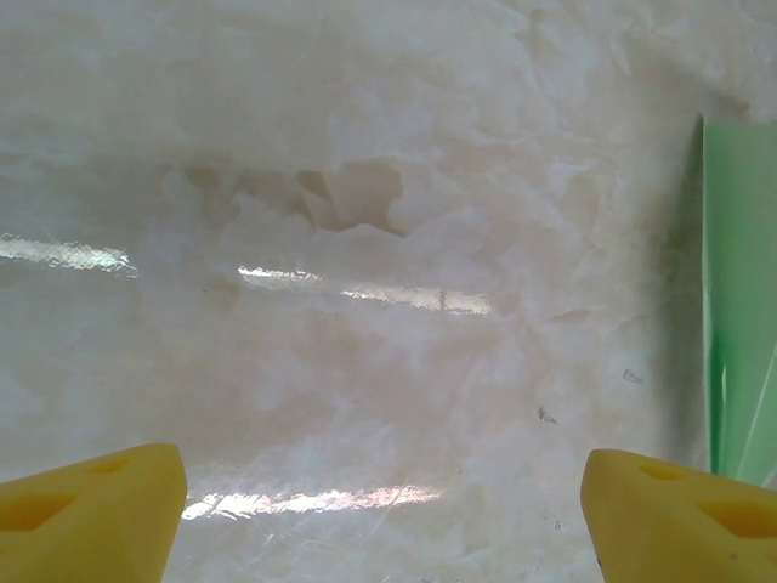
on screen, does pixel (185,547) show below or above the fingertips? below
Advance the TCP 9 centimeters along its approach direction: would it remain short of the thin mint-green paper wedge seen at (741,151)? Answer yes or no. yes
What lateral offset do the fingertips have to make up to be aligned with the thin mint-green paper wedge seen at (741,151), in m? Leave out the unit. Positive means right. 0.185
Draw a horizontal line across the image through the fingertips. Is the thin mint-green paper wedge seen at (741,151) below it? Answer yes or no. no
